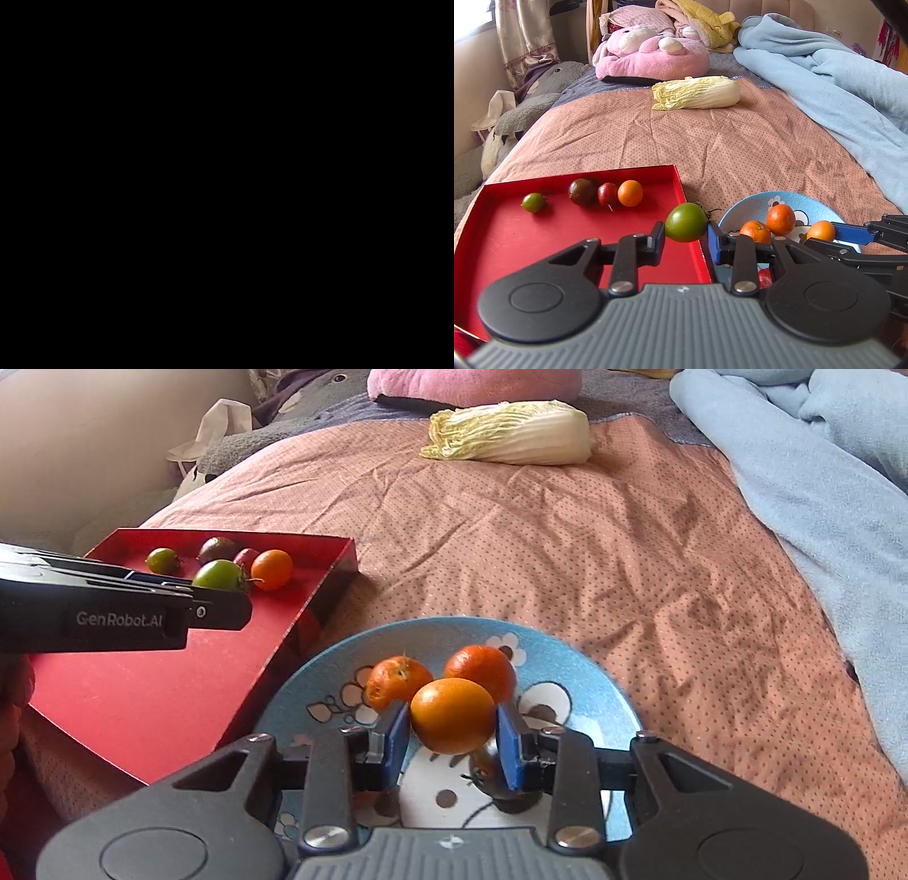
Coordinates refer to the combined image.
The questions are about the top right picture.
**Depth reading at the red tray at (539, 233)?
(a) 37.8 centimeters
(b) 22.5 centimeters**
(b) 22.5 centimeters

**Depth reading at the green tomato at (685, 222)?
(a) 14.1 centimeters
(b) 10.0 centimeters**
(a) 14.1 centimeters

**Depth reading at pixel (752, 35)?
(a) 53.0 centimeters
(b) 25.9 centimeters
(c) 75.7 centimeters
(d) 37.1 centimeters**
(c) 75.7 centimeters

**Depth reading at pixel (539, 80)?
(a) 39.0 centimeters
(b) 95.2 centimeters
(c) 60.9 centimeters**
(b) 95.2 centimeters

**Depth reading at pixel (833, 165)?
(a) 36.1 centimeters
(b) 74.0 centimeters**
(a) 36.1 centimeters

**Depth reading at pixel (635, 33)?
(a) 95.3 centimeters
(b) 167.2 centimeters
(c) 31.0 centimeters
(d) 54.3 centimeters**
(d) 54.3 centimeters

**Is pixel (782, 228) less than 49 centimeters out from the lens?
(a) No
(b) Yes**
(b) Yes

